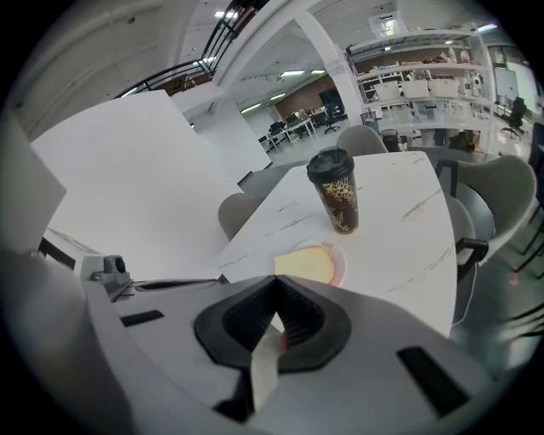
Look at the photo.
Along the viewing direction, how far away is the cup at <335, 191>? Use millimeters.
217 millimeters
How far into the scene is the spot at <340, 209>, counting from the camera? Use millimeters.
244 millimeters
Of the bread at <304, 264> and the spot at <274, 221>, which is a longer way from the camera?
The spot at <274, 221>
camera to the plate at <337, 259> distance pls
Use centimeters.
27 centimeters
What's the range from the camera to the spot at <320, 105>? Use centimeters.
411 centimeters
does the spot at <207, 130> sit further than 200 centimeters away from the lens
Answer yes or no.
Yes
